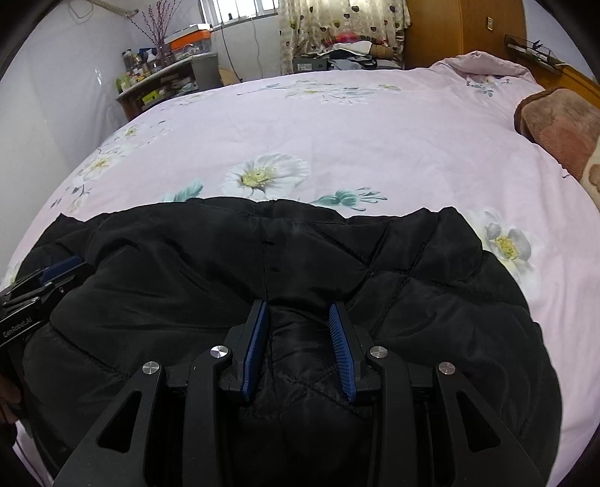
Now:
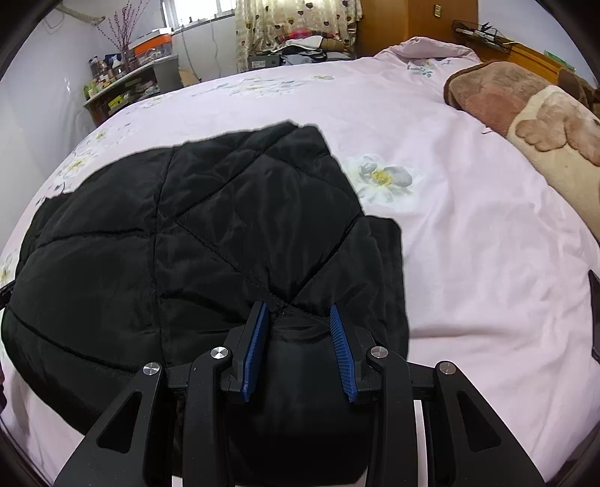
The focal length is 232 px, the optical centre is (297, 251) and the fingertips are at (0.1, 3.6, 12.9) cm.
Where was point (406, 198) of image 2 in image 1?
[529, 277]
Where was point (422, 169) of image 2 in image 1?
[538, 235]
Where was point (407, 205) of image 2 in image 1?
[532, 288]
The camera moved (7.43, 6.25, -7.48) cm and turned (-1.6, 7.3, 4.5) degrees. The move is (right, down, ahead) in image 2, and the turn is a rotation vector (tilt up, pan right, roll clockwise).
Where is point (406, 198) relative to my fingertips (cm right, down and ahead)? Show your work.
In image 1: (529, 277)
Lens distortion: too large to triangulate
Depth ≈ 22.1 cm
Right of the camera ≈ 11.5 cm
Down from the camera ≈ -5.5 cm
From the fingertips = (right, down, depth) − fingertips = (11.5, -5.5, 22.1) − (0.1, 3.6, 12.9) = (11.4, -9.1, 9.2) cm
Between the fingers? no
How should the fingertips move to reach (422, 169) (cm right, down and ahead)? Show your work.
In image 1: (538, 235)
Lens distortion: too large to triangulate
Depth ≈ 24.9 cm
Right of the camera ≈ 15.8 cm
Down from the camera ≈ -10.3 cm
From the fingertips = (right, down, depth) − fingertips = (15.8, -10.3, 24.9) − (0.1, 3.6, 12.9) = (15.7, -13.9, 12.0) cm
Between the fingers? no
